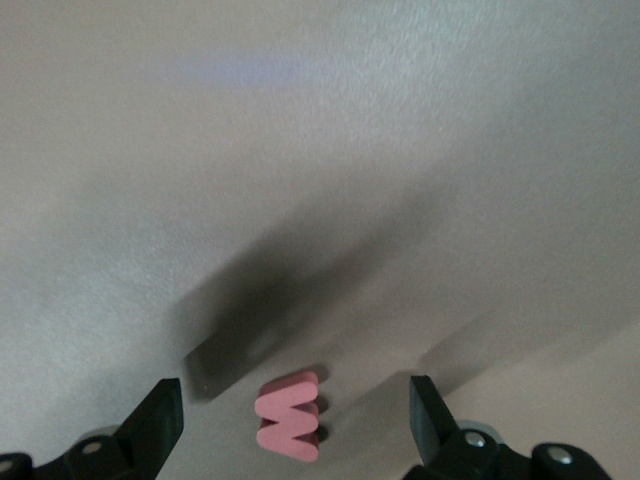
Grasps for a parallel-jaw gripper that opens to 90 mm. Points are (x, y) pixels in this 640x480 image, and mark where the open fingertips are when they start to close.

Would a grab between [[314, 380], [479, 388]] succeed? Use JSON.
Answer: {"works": false, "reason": "finger_hits_object"}

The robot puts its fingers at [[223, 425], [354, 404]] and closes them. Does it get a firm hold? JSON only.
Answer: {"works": true}

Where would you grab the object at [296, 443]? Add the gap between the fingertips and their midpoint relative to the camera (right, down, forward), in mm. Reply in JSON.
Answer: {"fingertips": [[231, 415], [347, 413]], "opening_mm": 47, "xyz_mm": [-13, 69, 154]}

